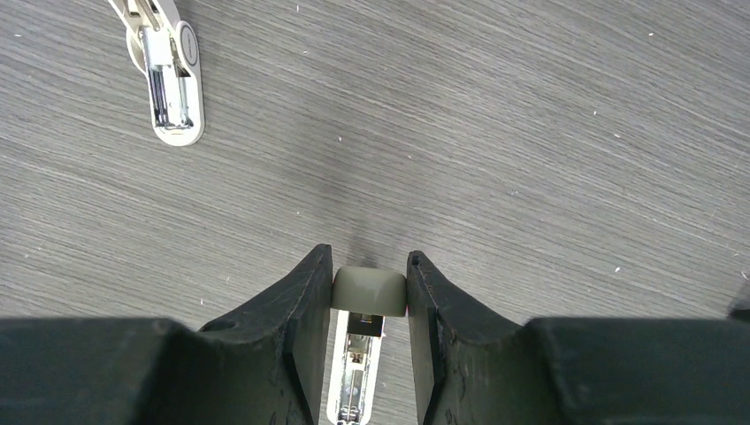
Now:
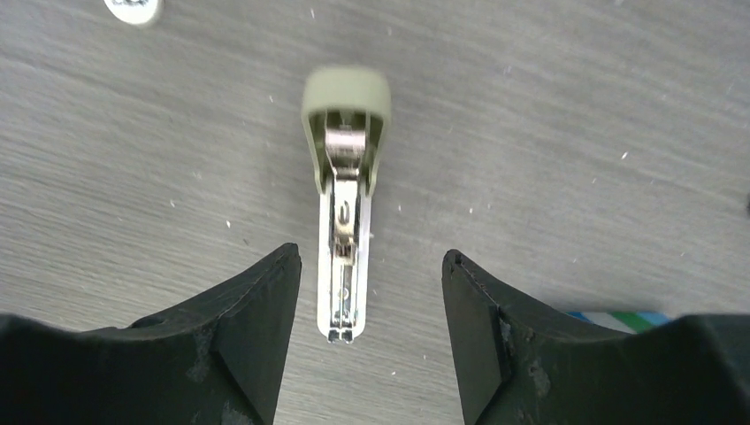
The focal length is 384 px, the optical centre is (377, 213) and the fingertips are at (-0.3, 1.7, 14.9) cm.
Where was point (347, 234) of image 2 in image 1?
[360, 348]
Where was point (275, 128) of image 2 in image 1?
[301, 240]
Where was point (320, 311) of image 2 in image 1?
[330, 403]
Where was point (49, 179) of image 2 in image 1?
[89, 277]
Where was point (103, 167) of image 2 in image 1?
[139, 268]
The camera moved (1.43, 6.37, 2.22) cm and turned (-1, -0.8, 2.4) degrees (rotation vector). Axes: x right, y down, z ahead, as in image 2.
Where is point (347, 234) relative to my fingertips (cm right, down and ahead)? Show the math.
Match in image 1: (360, 348)
Lens distortion: small
Corrected for the turn = (360, 348) rotated by (1, 0.8, -2.4) degrees = (371, 341)
Disparity in y = 341 - 234 = 107 px
Pixels from centre = 341 - 213 = 128 px
Depth = (focal length · move down - pixels from centre · move ahead) / disparity = (384 · 6.37 - 128 · 2.22) / 107 = (2446.08 - 284.16) / 107 = 2161.92 / 107 = 20.2 cm
Right of the camera = (x - centre x) · depth / focal length = (347 - 377) · 20.2 / 384 = -1.6 cm
Down from the camera = (y - centre y) · depth / focal length = (234 - 213) · 20.2 / 384 = 1.1 cm
Offset = (right, down, depth) - fingertips = (-1.6, 1.1, 20.2) - (-0.3, 1.7, 14.9) = (-1.3, -0.6, 5.3) cm
Between the fingers? no
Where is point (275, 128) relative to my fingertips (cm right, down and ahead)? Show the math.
Match in image 1: (301, 240)
Lens distortion: small
Corrected for the turn = (301, 240) rotated by (1, 0.8, -2.4) degrees = (308, 236)
Disparity in y = 236 - 128 = 108 px
Pixels from centre = 236 - 213 = 23 px
Depth = (focal length · move down - pixels from centre · move ahead) / disparity = (384 · 6.37 - 23 · 2.22) / 108 = (2446.08 - 51.06) / 108 = 2395.02 / 108 = 22.2 cm
Right of the camera = (x - centre x) · depth / focal length = (275 - 377) · 22.2 / 384 = -5.9 cm
Down from the camera = (y - centre y) · depth / focal length = (128 - 213) · 22.2 / 384 = -4.9 cm
Offset = (right, down, depth) - fingertips = (-5.9, -4.9, 22.2) - (-0.3, 1.7, 14.9) = (-5.6, -6.6, 7.3) cm
Between the fingers? no
